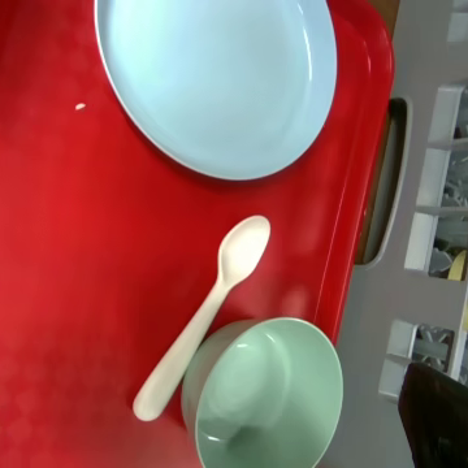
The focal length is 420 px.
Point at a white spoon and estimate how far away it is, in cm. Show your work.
Location: (246, 239)
Endpoints: (146, 420), (260, 215)
Apparent size = √((260 - 146)² + (420 - 215)²) = 235 px
Actual size ≈ 15.8 cm
Distance from the camera = focal length × actual size / apparent size = 420 × 15.8 / 235 = 28.2 cm
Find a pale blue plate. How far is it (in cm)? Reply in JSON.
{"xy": [220, 65], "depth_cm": 29.7}
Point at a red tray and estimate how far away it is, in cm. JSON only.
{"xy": [59, 267], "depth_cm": 25.2}
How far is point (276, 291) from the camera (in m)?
0.33
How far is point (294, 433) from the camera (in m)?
0.31
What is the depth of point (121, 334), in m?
0.27
